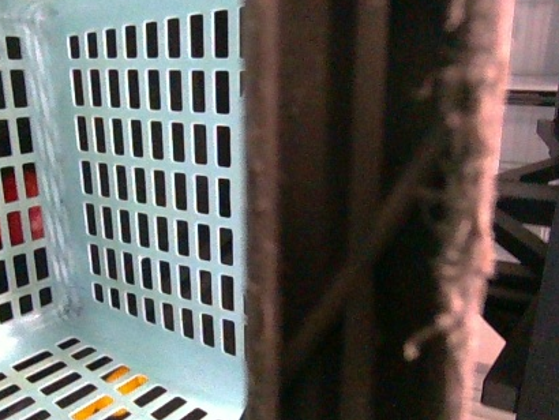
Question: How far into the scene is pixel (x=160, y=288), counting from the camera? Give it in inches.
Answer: around 12.6 inches

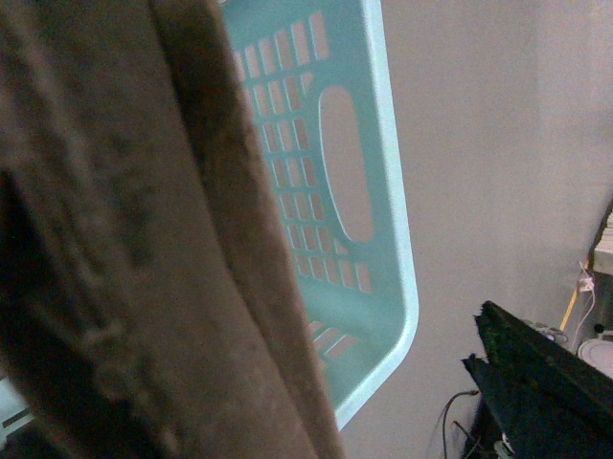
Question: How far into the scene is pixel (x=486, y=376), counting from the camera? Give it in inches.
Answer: around 3.6 inches

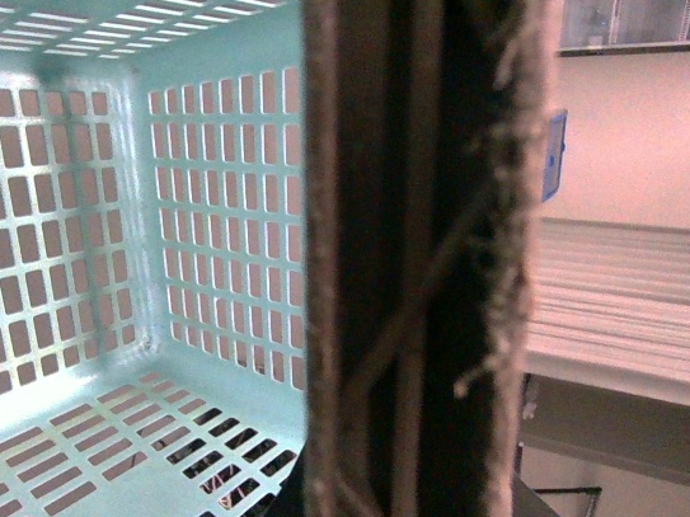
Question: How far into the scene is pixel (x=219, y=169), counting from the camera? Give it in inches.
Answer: around 11.3 inches

